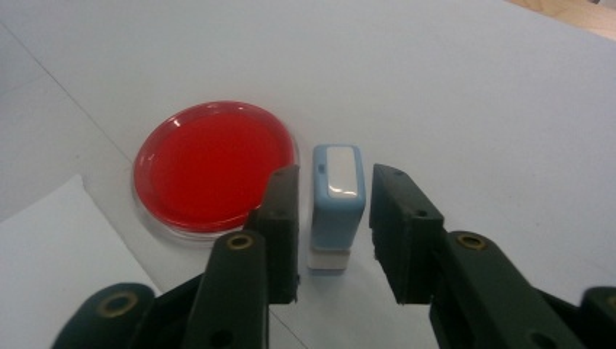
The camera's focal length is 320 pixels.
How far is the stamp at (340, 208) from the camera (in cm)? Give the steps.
Real span ≈ 1.3 cm
Edge pixels: (313, 207), (364, 209)
Apparent span = √((364 − 313)² + (209 − 207)²) = 51 px
Distance = focal length × real span ÷ apparent span = 320 × 1.3 ÷ 51 = 8.2 cm
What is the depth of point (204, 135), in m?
0.162
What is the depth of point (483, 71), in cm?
21.0
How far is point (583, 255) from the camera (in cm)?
13.9
